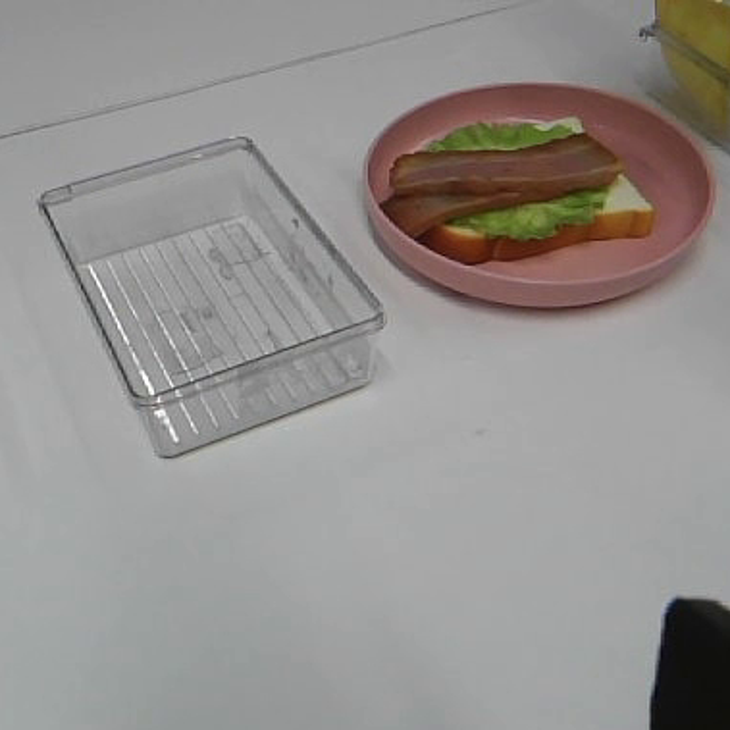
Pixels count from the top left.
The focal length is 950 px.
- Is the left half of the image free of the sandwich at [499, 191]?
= yes
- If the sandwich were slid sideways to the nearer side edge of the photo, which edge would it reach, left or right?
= right
